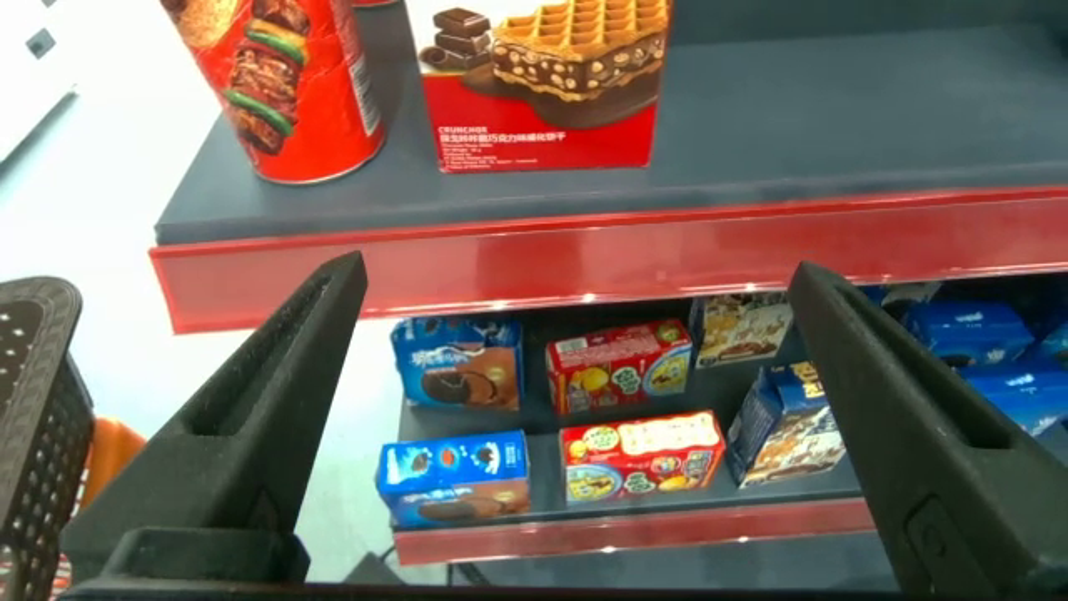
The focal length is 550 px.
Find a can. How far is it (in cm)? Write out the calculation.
Position in the image: (276, 49)
Endpoints: (219, 96), (364, 57)
Size in the image = sqrt((364 - 219)**2 + (96 - 57)**2) = 150 px
Physical size ~ 6.4 cm
Depth = focal length * physical size / size in the image = 550 * 6.4 / 150 = 23.5 cm
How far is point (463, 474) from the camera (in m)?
0.501
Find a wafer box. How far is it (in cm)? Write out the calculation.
Position in the image: (539, 67)
Endpoints: (424, 86), (659, 86)
Size in the image = 659 - 424 = 235 px
Physical size ~ 9.7 cm
Depth = focal length * physical size / size in the image = 550 * 9.7 / 235 = 22.7 cm
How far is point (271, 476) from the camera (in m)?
0.084
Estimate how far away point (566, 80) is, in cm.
22.3
